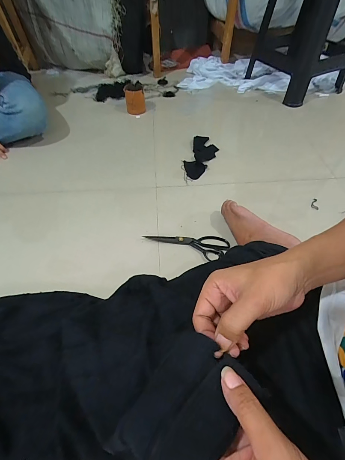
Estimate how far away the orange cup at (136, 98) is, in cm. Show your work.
Edges: (132, 82), (137, 116)
Actual size ≈ 14.1 cm
Size in the image = √((137 − 132)² + (116 − 82)²) = 34 px
Focal length ≈ 250 px
Depth = focal length × actual size ÷ size in the image = 250 × 14.1 ÷ 34 = 103.7 cm
